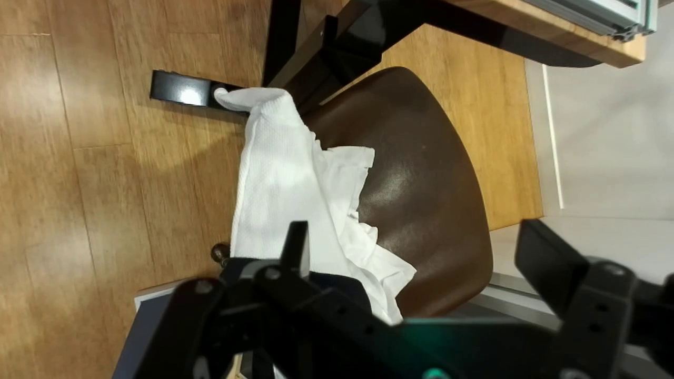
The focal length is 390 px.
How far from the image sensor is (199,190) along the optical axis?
3.588 feet

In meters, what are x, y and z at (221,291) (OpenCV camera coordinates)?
(-0.032, 0.027, 0.106)

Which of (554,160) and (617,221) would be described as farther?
(554,160)

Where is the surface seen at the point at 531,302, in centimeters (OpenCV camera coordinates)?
(41.3, 23.8, 83.2)

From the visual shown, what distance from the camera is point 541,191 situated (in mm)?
1611

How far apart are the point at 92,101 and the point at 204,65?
302 mm

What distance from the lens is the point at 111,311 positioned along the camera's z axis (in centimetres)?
100.6

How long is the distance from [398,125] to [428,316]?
41.7 cm

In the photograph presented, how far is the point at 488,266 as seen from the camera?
35.34 inches

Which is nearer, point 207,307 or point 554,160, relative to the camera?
point 207,307

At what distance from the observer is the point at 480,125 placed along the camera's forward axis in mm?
1499

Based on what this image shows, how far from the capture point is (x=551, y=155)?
5.076ft

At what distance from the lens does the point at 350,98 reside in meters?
0.763

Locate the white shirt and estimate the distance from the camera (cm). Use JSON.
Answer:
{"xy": [279, 178], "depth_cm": 32.9}

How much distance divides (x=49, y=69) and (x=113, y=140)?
222 mm

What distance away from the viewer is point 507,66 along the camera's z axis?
155.1 cm

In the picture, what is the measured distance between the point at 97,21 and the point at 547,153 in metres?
1.598

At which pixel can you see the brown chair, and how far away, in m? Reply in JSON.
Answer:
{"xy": [420, 200], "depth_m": 0.840}
